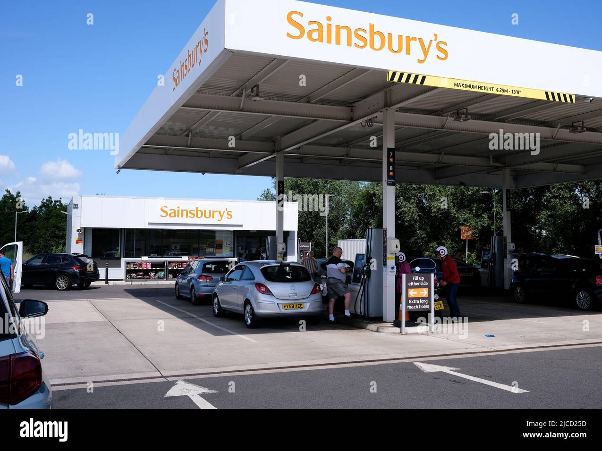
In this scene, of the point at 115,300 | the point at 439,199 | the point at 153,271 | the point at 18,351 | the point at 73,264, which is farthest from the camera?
the point at 439,199

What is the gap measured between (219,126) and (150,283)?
597 inches

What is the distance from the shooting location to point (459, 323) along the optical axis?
13.7 m

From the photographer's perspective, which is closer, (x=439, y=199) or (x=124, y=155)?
(x=124, y=155)

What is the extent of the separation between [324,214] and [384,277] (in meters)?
59.5

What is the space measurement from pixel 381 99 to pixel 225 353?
7204 millimetres

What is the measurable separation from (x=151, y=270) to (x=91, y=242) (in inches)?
165

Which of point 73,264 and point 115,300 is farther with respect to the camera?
point 73,264

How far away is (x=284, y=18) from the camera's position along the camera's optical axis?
10251 mm

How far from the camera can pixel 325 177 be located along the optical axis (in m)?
23.4

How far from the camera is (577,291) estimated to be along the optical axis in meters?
16.6

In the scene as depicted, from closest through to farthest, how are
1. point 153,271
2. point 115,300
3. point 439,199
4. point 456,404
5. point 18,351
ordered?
point 18,351, point 456,404, point 115,300, point 153,271, point 439,199

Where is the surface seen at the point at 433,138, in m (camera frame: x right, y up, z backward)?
(4.29, 2.82, -18.56)

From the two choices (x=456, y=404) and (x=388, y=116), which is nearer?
(x=456, y=404)

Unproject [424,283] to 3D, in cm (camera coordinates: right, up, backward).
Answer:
(280, -132, -1304)

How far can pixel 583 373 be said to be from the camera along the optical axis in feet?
27.2

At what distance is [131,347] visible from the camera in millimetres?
10621

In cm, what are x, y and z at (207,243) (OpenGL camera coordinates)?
(-557, -105, -3405)

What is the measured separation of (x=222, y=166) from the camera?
21917 mm

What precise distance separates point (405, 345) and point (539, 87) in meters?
6.36

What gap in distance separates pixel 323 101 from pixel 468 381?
878 cm

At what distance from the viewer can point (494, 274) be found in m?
24.6

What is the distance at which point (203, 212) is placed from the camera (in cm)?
3315
